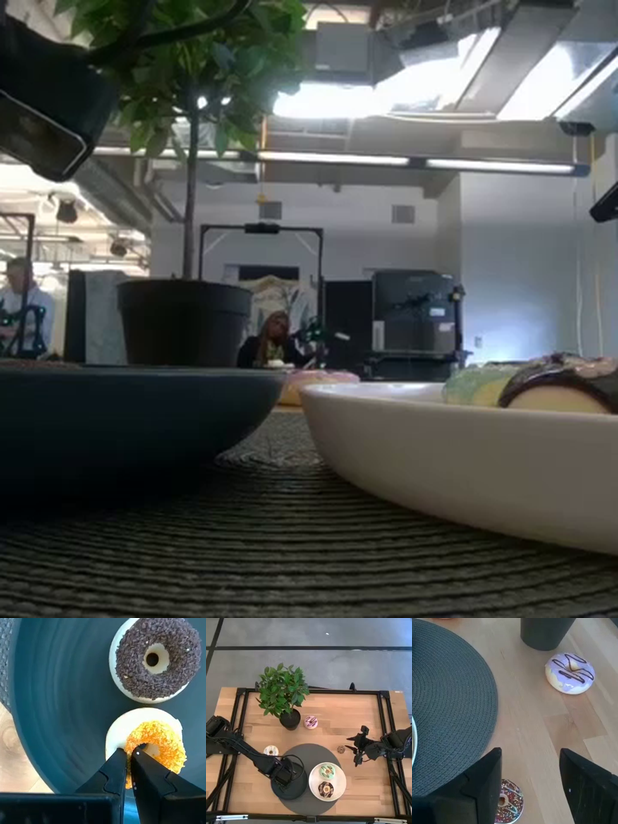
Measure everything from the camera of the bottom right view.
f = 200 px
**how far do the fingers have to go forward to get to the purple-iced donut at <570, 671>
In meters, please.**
0.237 meters

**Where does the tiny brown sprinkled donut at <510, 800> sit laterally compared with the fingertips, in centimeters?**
Left: 1.5 centimeters

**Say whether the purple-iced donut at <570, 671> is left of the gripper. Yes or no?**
No

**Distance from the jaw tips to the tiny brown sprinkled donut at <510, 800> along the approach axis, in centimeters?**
7.4 centimeters

